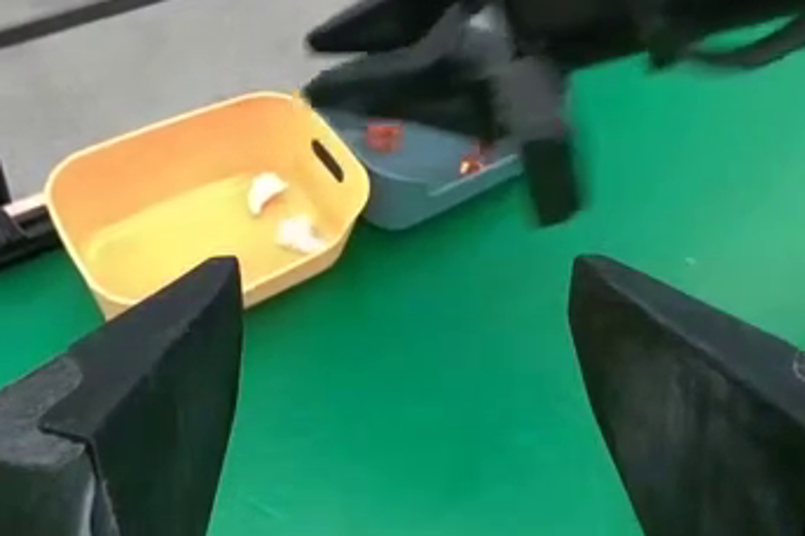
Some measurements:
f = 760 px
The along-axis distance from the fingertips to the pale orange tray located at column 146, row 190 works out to 30.5 centimetres.
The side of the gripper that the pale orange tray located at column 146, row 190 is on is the left.
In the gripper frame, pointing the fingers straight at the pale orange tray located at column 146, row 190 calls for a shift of 12.1 centimetres left and 10.8 centimetres down.
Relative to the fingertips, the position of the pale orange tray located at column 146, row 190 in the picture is higher.
